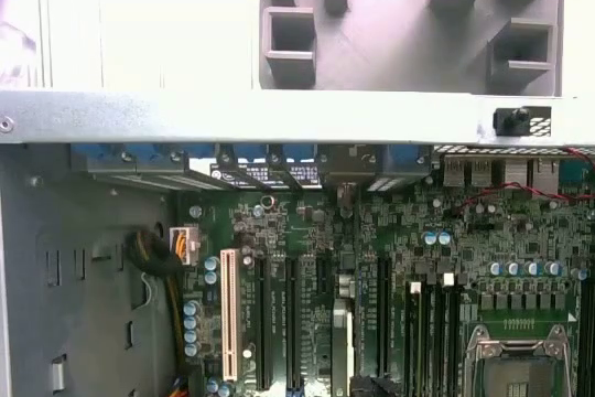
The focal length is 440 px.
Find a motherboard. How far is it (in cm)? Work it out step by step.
Pixel: (436, 288)
Endpoints: (184, 301), (581, 305)
Size in pixels = √((581 − 184)² + (305 − 301)²) = 397 px
True size ≈ 27.4 cm
Distance from the camera = focal length × true size ÷ size in pixels = 440 × 27.4 ÷ 397 = 30.4 cm
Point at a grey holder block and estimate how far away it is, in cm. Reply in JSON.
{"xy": [290, 29], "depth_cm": 26.6}
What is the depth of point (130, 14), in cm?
29.0
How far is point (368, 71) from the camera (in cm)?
30.1
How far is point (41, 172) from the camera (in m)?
0.161
